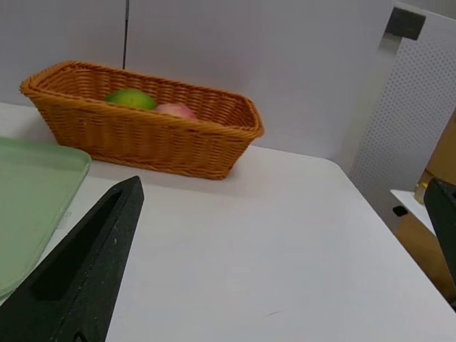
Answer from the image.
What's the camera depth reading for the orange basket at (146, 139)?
46.4 centimetres.

